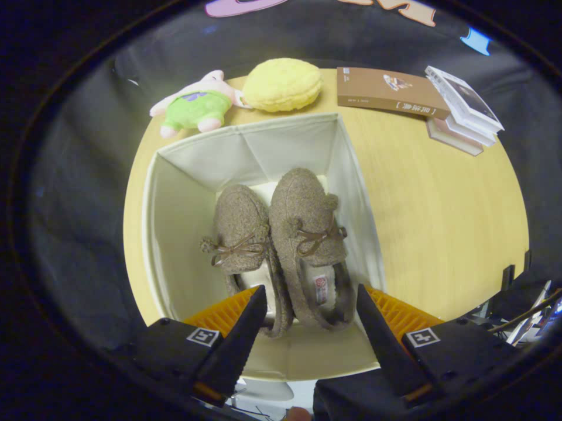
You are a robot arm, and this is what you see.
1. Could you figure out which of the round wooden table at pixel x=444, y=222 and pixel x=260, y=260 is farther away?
round wooden table at pixel x=444, y=222
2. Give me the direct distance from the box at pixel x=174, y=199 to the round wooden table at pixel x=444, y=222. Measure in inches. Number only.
17.3
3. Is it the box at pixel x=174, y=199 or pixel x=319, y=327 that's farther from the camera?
box at pixel x=174, y=199
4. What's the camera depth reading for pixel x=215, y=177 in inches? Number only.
9.8
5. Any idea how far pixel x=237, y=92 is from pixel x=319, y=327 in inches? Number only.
19.2
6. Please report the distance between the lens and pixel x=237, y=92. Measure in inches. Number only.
13.4
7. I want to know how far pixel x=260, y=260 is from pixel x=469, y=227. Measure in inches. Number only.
16.5
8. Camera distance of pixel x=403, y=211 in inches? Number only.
11.4
